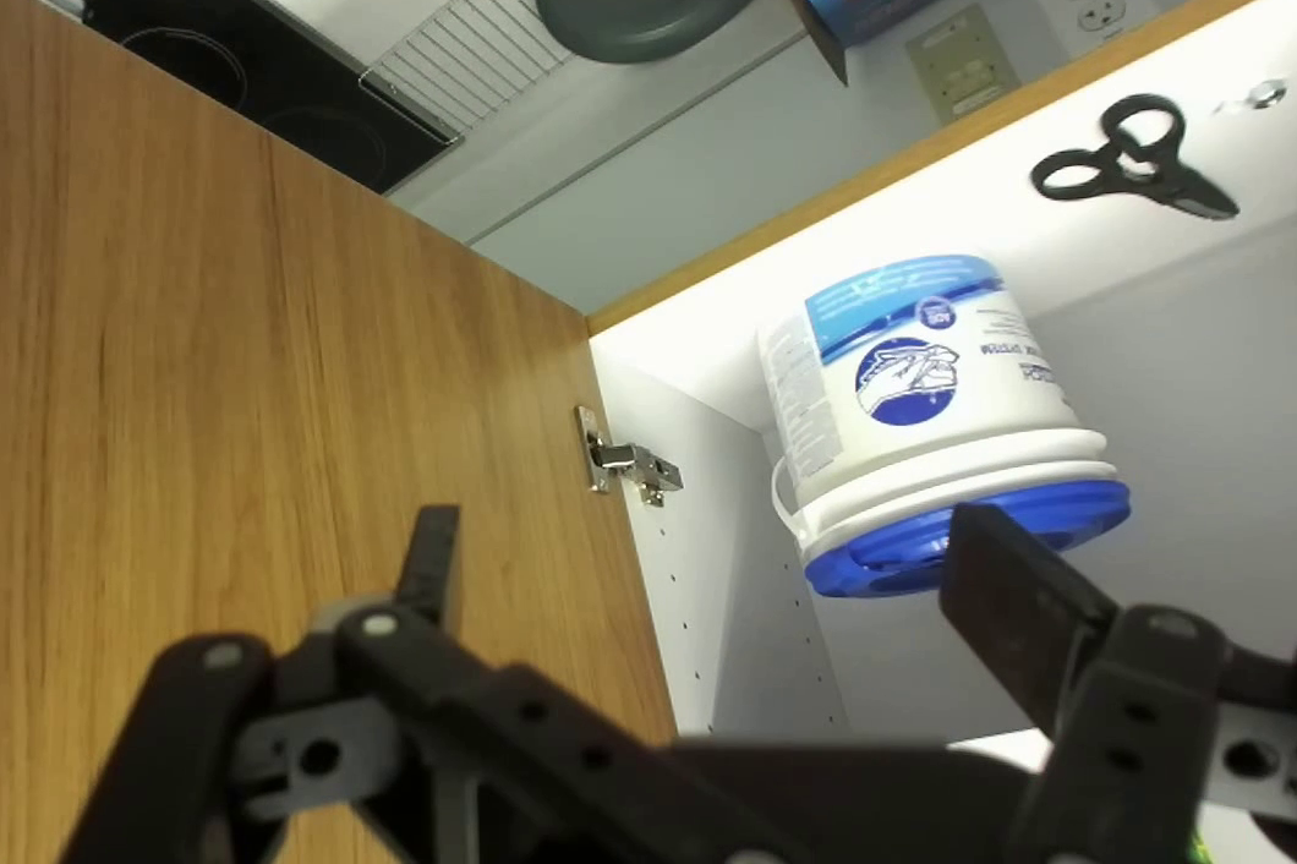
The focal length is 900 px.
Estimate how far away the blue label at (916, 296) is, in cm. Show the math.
True span ≈ 12.4 cm
Endpoints: (813, 327), (996, 273)
Apparent span = √((996 − 813)² + (327 − 273)²) = 191 px
Distance from the camera = focal length × true span / apparent span = 900 × 12.4 / 191 = 58.4 cm
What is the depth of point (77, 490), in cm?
27.9
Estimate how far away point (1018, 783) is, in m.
0.089
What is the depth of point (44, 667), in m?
0.253
